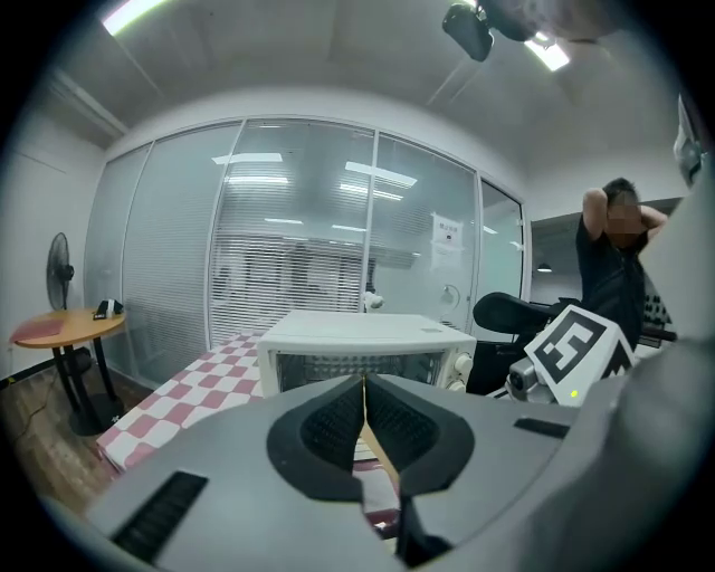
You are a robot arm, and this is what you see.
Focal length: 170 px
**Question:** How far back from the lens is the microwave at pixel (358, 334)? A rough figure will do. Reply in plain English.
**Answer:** 309 mm from the camera.

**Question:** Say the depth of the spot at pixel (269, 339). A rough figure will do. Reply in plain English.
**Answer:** The depth is 244 mm.

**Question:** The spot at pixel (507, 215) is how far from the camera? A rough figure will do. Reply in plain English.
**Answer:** About 1475 mm from the camera.

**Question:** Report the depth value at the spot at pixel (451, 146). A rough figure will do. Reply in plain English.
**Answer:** Approximately 1225 mm.

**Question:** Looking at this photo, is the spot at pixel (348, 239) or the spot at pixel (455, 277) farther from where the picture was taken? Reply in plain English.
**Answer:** The spot at pixel (455, 277) sits farther back.

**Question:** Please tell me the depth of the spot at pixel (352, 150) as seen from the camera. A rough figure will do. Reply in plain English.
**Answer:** The camera is 1064 mm from the spot at pixel (352, 150).

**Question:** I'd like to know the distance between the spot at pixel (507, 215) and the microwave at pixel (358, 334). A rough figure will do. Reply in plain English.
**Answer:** My estimate is 2264 mm.

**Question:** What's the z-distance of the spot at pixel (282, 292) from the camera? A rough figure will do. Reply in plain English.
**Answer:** That's 1041 mm.

